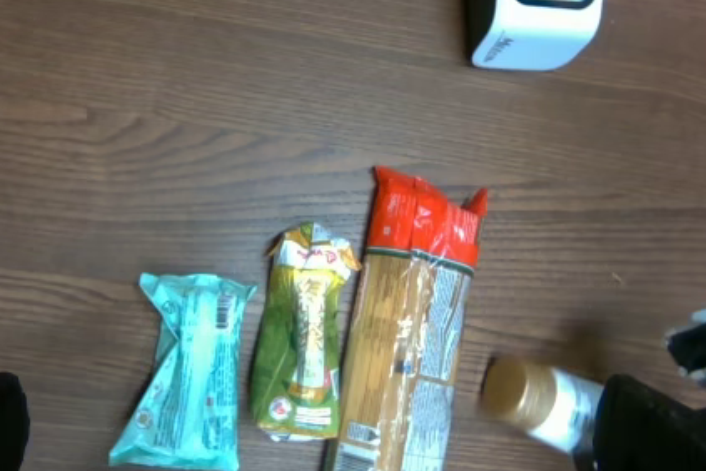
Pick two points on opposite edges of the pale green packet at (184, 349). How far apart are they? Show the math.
Physical size: about 12.1 cm
Endpoints: (173, 467), (191, 276)
Apparent size = sqrt((191 - 173)^2 + (467 - 276)^2) = 192 px
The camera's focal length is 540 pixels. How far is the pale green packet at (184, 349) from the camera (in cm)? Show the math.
Depth = focal length * physical size / apparent size = 540 * 12.1 / 192 = 34.0 cm
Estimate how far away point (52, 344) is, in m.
0.368
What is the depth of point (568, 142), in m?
0.465
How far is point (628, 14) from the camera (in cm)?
50.1
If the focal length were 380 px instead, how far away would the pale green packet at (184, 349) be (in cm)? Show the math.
Depth = focal length * physical size / apparent size = 380 * 12.1 / 192 = 23.9 cm
